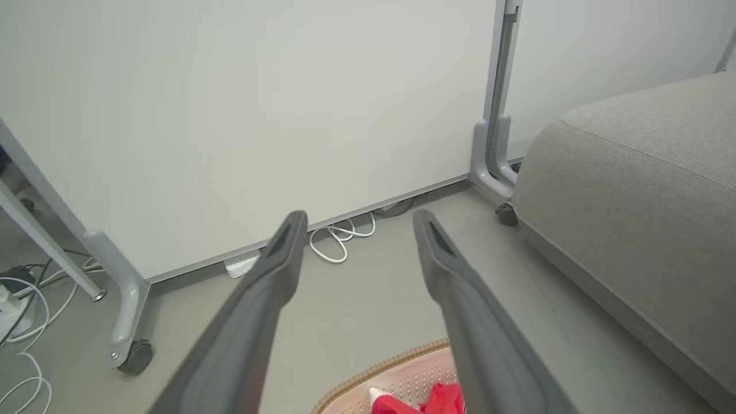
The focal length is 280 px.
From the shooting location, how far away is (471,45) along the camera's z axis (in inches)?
25.50

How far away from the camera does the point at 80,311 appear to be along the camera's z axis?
0.698m

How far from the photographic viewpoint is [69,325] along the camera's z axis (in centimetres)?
66.6

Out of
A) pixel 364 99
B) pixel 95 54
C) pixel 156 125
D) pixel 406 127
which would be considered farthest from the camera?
pixel 406 127

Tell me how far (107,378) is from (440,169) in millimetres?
917

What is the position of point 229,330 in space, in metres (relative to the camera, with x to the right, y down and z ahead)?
(-0.031, 0.030, 0.063)

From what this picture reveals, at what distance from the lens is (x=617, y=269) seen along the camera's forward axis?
43.1 cm

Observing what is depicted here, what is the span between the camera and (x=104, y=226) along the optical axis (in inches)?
22.20

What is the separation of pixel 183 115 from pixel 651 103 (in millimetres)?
831

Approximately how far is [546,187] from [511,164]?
0.413m

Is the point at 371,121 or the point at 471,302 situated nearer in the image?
the point at 471,302

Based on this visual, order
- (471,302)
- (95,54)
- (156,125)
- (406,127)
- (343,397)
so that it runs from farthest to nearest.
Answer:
(406,127) → (156,125) → (95,54) → (343,397) → (471,302)

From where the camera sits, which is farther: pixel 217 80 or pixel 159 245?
pixel 159 245

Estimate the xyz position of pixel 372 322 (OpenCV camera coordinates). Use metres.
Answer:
(0.008, 0.263, 0.592)

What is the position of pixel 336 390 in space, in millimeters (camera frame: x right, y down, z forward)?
(-41, 244, 350)

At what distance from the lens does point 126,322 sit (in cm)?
56.6

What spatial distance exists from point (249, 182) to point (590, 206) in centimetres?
65.5

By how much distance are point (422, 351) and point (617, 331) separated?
41.9cm

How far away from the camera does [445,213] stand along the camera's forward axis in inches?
33.14

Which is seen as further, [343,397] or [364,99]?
[364,99]

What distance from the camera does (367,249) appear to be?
30.11 inches

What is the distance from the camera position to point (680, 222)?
1.111 ft

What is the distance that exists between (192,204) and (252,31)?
0.377m
